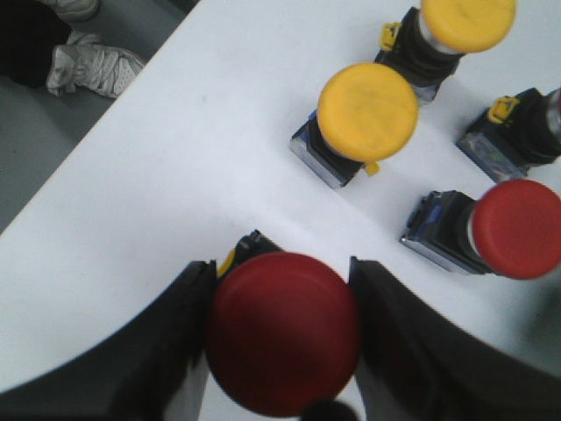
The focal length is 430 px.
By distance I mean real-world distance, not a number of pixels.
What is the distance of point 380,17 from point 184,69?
0.12m

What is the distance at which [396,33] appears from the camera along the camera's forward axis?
0.21m

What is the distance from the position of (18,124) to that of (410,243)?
0.95 m

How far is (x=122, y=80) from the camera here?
880mm

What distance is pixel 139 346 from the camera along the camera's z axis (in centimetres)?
7.6

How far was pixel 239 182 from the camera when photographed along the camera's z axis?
22.9cm

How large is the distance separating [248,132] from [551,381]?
188 mm

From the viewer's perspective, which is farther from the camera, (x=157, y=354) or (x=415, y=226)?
(x=415, y=226)

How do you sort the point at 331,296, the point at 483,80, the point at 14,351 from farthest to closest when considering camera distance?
the point at 483,80 → the point at 14,351 → the point at 331,296

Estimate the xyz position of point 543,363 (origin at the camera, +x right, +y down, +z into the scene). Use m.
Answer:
(0.141, 0.093, 0.232)

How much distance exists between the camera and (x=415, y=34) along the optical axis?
0.19 m

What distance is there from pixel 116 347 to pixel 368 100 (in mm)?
122

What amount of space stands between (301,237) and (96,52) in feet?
2.61

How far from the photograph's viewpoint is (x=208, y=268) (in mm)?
116

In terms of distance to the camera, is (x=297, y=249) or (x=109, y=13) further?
(x=109, y=13)

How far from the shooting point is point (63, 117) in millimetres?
926

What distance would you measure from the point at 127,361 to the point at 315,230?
0.544ft

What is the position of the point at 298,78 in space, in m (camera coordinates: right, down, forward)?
(0.010, -0.062, 0.238)

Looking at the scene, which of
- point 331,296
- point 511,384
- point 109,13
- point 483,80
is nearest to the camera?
point 511,384

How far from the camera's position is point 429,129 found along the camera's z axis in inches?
9.50

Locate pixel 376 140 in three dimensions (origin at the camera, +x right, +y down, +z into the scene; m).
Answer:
(0.035, -0.019, 0.160)

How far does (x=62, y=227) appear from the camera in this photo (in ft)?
0.72
